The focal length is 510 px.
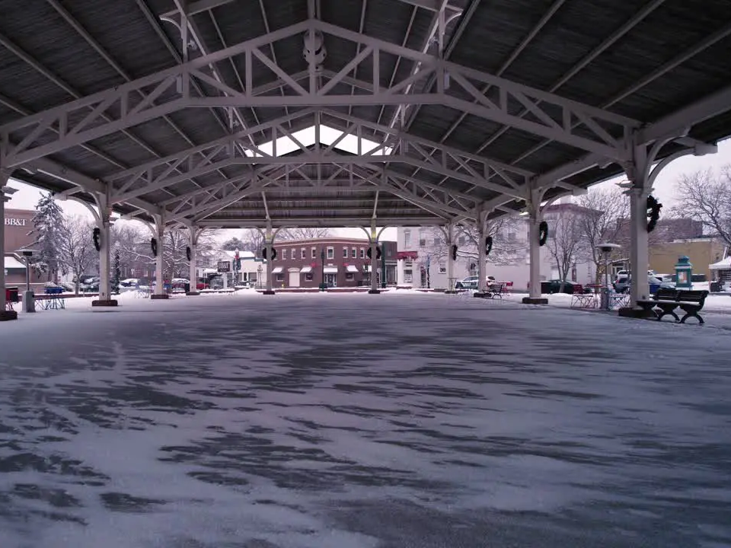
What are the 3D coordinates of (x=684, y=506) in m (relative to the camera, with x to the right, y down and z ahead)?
(1.69, 1.24, 2.88)

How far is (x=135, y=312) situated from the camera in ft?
59.1

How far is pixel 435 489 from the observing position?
2.96m

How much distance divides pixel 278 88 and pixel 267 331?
11.8m

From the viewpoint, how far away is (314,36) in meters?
14.2

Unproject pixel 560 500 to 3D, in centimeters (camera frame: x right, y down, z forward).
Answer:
(105, 123, 288)

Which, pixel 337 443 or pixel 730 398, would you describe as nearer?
pixel 337 443

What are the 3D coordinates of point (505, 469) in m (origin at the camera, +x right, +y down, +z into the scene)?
(0.87, 1.24, 3.30)

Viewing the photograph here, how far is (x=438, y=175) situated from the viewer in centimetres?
2627

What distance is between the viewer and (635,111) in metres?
13.5

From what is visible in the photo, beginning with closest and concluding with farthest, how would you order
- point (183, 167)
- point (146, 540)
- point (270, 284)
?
point (146, 540), point (183, 167), point (270, 284)

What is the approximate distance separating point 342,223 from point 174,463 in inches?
1211

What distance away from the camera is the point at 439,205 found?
1114 inches

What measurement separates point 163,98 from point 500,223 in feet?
95.7

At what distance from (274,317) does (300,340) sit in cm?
623

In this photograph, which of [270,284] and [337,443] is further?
[270,284]

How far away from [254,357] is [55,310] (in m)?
15.1

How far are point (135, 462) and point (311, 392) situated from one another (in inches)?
91.3

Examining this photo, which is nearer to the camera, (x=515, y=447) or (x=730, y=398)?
(x=515, y=447)

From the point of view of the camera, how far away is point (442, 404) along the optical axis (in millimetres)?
4946

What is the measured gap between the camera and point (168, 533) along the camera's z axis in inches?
92.1

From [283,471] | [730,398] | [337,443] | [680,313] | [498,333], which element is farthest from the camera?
[680,313]

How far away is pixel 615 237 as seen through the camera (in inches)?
1438
